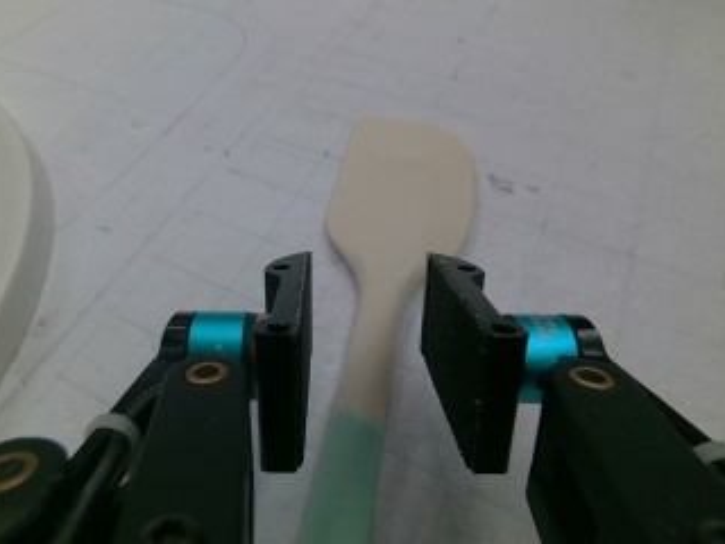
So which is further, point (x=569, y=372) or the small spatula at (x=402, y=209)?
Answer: The small spatula at (x=402, y=209).
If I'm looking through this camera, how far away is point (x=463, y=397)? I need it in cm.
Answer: 8.2 cm.
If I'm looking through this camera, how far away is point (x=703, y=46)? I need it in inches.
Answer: 8.3 in.
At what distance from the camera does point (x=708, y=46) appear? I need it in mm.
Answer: 211 mm.
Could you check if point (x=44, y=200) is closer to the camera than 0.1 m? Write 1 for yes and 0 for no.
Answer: 0
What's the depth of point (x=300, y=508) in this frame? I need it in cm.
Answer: 10.2 cm.
